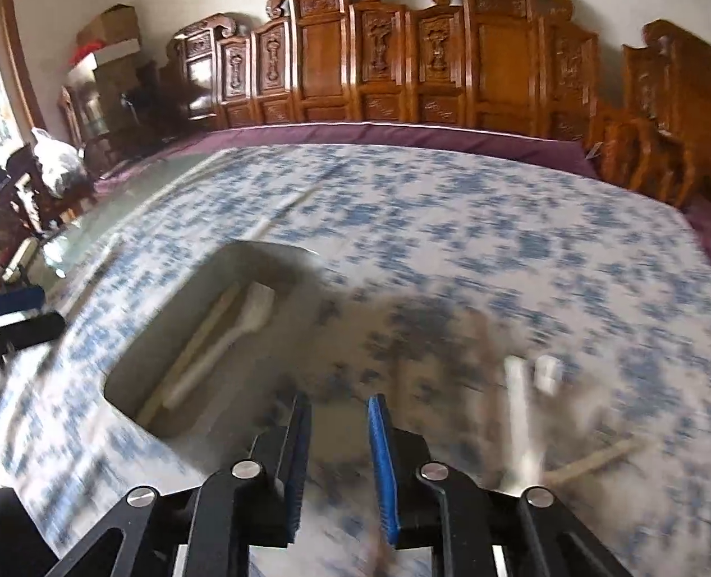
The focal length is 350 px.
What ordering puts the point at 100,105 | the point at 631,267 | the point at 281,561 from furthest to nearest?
the point at 100,105 → the point at 631,267 → the point at 281,561

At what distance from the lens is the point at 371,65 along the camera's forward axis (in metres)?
1.13

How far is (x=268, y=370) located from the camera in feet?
0.83

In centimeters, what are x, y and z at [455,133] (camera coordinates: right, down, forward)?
(33.4, -52.3, 104.1)

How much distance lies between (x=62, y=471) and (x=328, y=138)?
1145mm

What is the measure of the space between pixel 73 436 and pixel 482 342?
1.330 feet

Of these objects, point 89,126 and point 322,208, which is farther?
point 89,126

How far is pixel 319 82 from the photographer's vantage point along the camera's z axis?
1244mm

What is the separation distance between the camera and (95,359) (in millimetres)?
310

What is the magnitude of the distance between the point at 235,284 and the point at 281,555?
0.28 m

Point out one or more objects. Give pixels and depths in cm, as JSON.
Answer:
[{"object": "tray", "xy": [241, 255], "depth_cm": 35.2}, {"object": "loose utensils", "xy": [519, 405], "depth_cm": 22.8}]

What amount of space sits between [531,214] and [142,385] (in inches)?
19.98

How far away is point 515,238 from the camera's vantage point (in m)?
0.39

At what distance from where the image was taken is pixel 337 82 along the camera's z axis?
3.979 ft

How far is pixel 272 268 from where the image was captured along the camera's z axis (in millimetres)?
348

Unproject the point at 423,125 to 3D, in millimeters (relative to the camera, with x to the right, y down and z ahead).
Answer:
(251, -596, 1143)

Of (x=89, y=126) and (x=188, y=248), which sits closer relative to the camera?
(x=188, y=248)

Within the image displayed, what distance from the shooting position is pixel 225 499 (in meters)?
0.06
